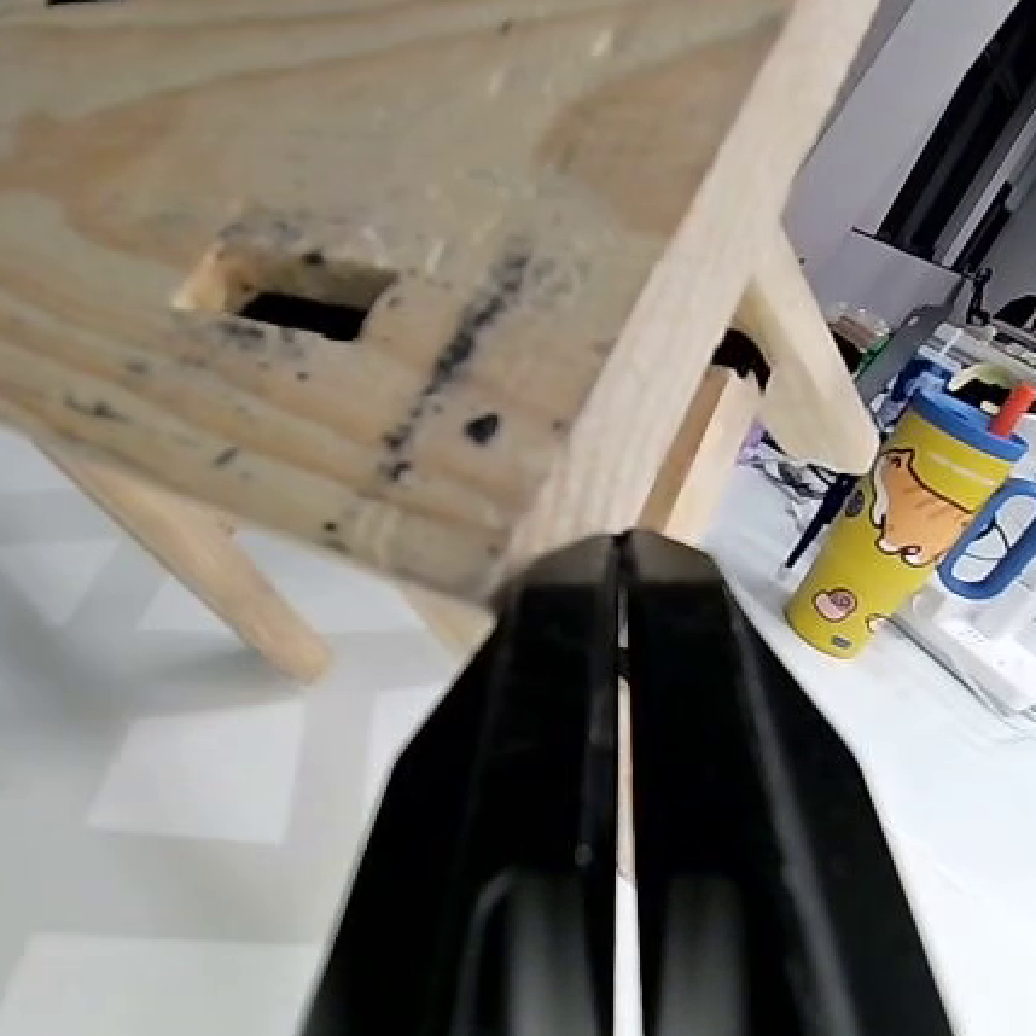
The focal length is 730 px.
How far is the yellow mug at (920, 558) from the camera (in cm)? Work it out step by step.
Actual size ≈ 18.8 cm
Endpoints: (861, 648), (1001, 437)
Apparent size = sqrt((1001 - 861)^2 + (648 - 437)^2) = 253 px
Depth = focal length * actual size / apparent size = 730 * 18.8 / 253 = 54.2 cm
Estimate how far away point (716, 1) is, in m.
0.11
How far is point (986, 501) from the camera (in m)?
0.51
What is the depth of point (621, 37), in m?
0.11
